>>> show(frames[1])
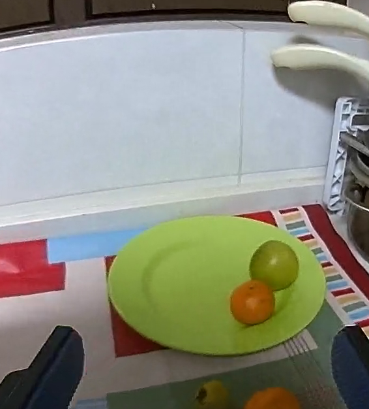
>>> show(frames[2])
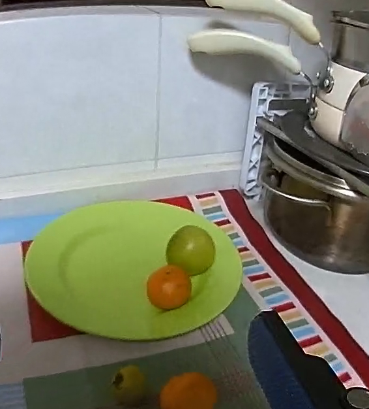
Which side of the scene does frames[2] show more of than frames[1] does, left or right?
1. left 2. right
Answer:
2. right
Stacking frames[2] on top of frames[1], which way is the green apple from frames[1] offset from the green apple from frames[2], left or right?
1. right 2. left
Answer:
1. right
